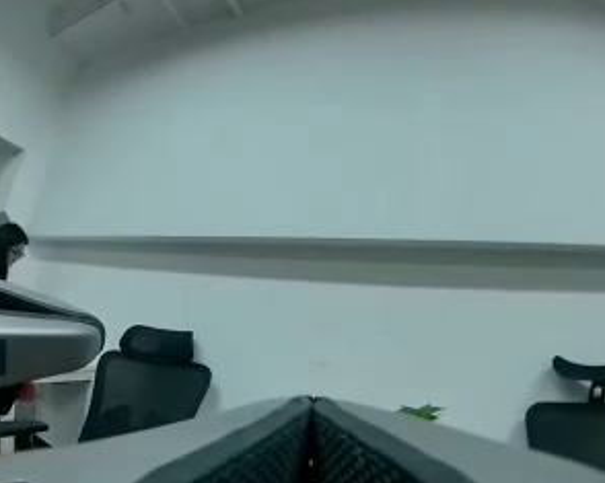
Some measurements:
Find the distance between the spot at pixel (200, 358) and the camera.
About 1.32 m from the camera.
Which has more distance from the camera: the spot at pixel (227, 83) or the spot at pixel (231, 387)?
The spot at pixel (227, 83) is further.
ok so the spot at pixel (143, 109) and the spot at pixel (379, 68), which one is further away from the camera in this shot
The spot at pixel (143, 109) is further away.
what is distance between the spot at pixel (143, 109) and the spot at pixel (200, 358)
~1.47 m
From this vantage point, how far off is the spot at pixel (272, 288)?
Somewhere near 1.31 m.
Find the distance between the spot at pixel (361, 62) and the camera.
About 1.36 m from the camera.
